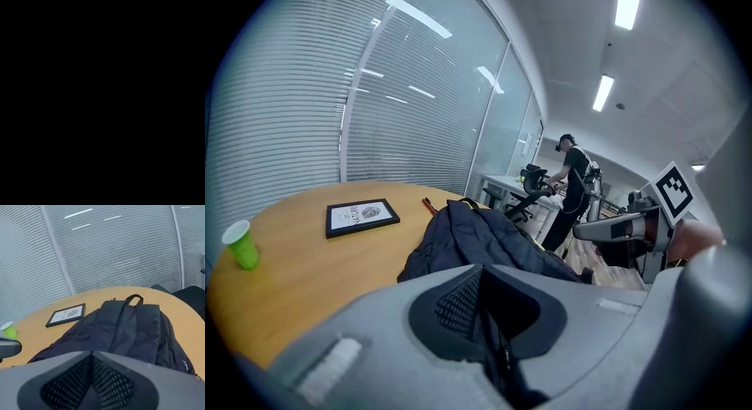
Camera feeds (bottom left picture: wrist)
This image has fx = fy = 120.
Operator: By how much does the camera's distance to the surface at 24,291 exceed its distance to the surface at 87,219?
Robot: 163 millimeters
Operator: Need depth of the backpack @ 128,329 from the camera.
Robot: 333 millimeters
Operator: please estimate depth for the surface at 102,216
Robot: 751 millimeters
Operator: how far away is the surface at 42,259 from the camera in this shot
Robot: 822 millimeters
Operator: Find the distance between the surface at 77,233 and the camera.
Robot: 787 millimeters
